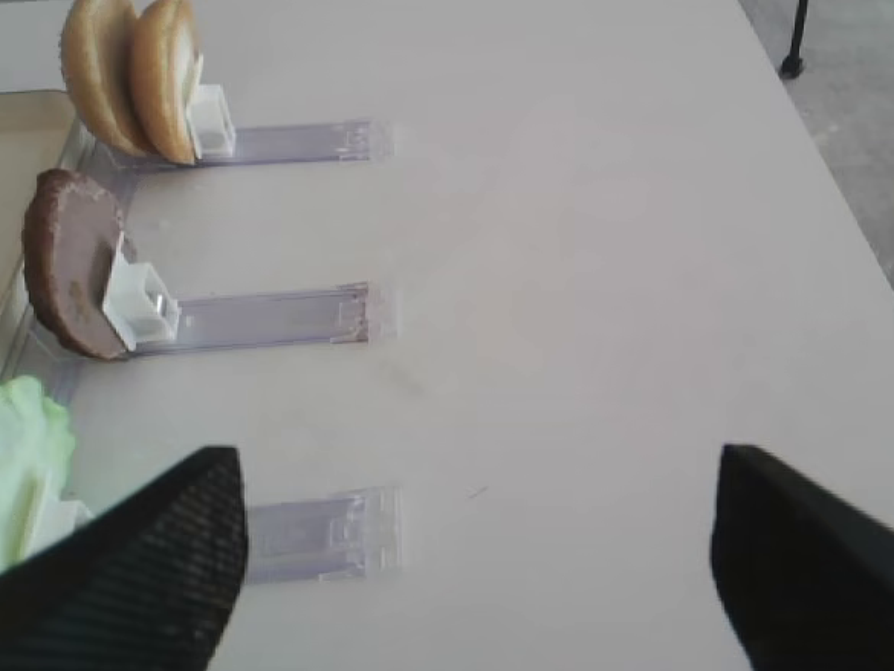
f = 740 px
Could you estimate how far the upright meat patty is from the fingertips of the gripper?
10.2 inches

